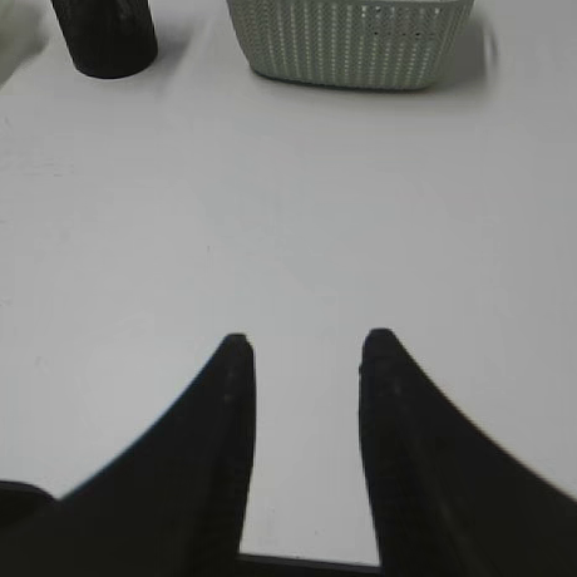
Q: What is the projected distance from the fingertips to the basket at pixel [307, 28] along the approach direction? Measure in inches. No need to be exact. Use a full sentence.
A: For the fingertips to be even with the basket at pixel [307, 28], the arm must advance 16 in.
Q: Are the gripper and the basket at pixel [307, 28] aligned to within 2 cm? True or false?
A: False
